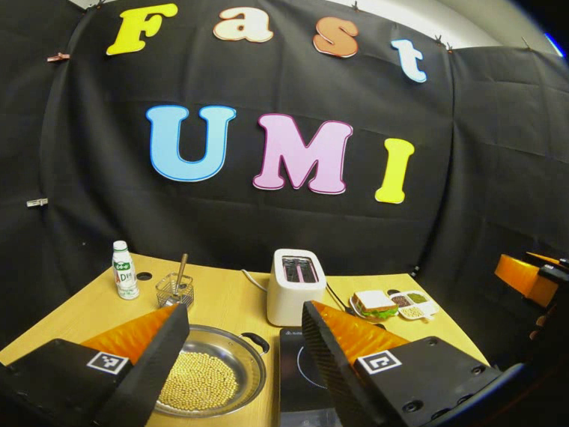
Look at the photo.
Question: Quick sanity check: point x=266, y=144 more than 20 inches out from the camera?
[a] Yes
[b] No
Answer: [a] Yes

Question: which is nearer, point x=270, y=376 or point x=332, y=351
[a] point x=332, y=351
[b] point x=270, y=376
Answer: [a] point x=332, y=351

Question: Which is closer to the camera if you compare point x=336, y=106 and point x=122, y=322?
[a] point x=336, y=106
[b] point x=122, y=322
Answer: [b] point x=122, y=322

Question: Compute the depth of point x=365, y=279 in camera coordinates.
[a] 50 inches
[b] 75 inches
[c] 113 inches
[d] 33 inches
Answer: [d] 33 inches

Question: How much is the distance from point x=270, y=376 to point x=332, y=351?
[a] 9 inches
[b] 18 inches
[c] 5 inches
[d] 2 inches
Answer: [b] 18 inches

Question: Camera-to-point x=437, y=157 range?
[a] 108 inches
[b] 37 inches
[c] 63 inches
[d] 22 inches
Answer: [b] 37 inches

